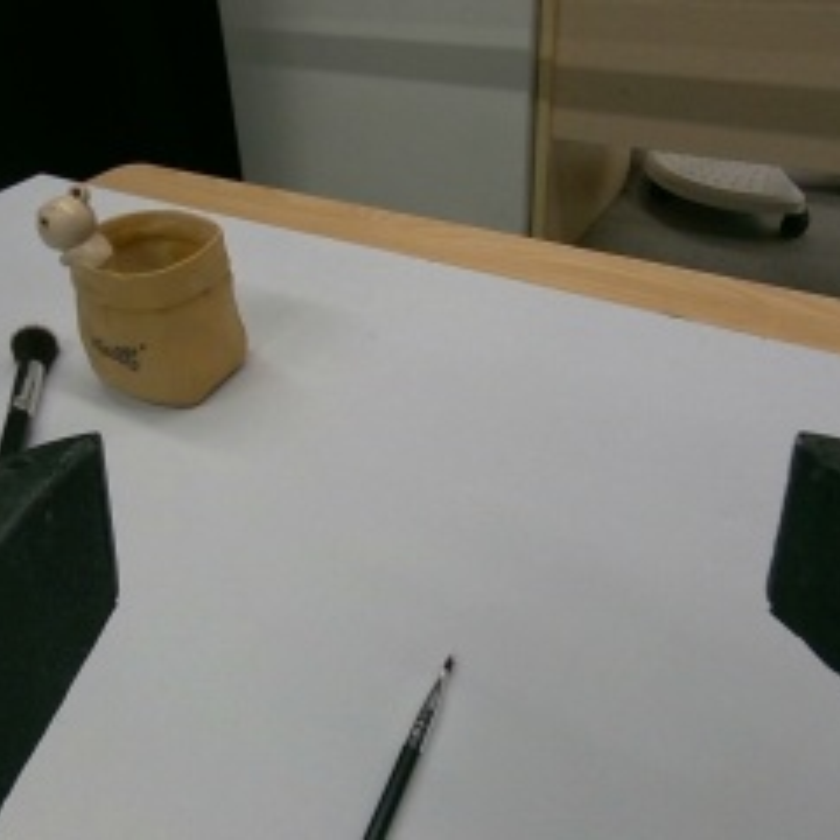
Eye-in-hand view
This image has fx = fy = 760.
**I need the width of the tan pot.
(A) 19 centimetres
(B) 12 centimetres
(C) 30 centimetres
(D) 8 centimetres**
D

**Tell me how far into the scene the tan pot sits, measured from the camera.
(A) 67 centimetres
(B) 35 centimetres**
B

